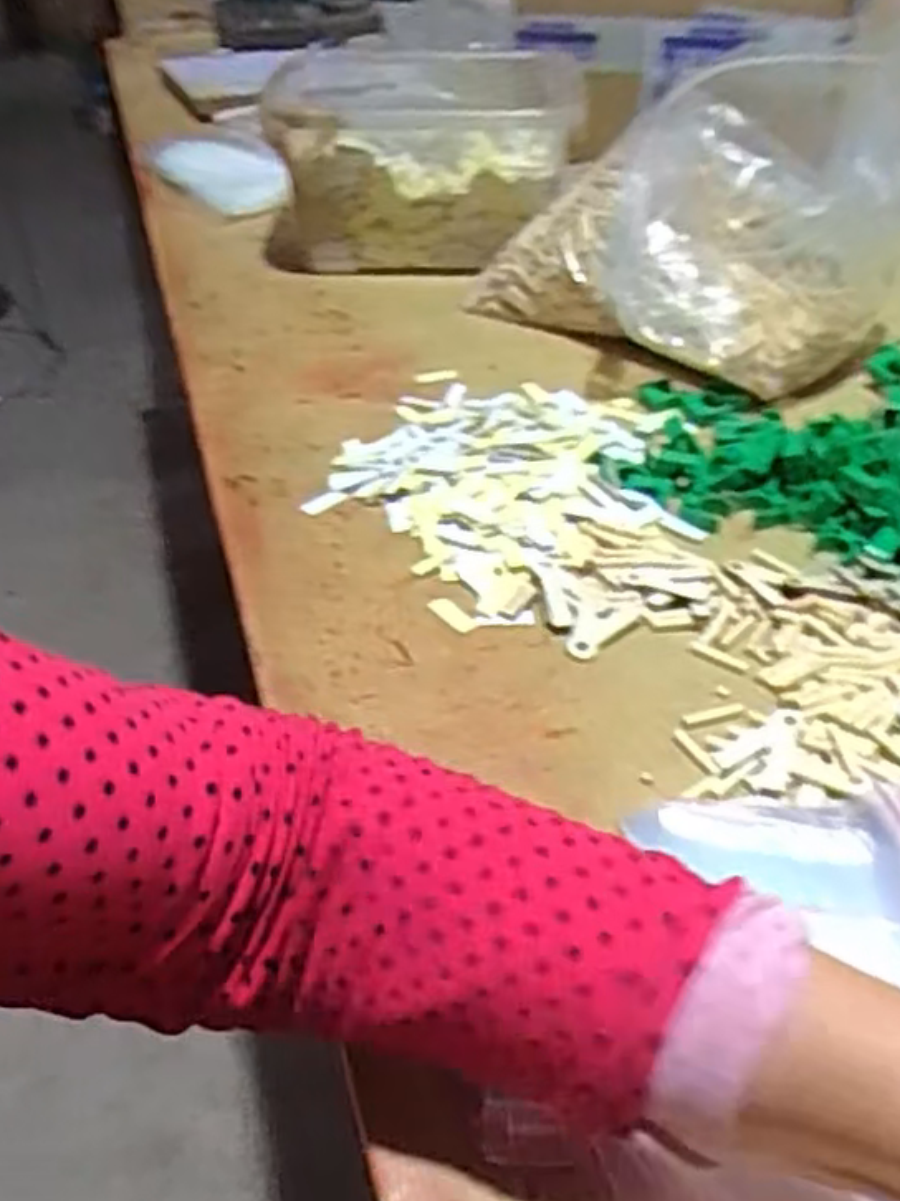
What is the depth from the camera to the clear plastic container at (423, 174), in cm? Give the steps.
Edge pixels: (260, 120), (584, 120)
Physical span across the line of sight ~ 25.0 cm
Span in pixels = 584 - 260 = 324 px
Focal length ~ 1070 px
Distance = focal length * physical span / span in pixels = 1070 * 25.0 / 324 = 82.6 cm
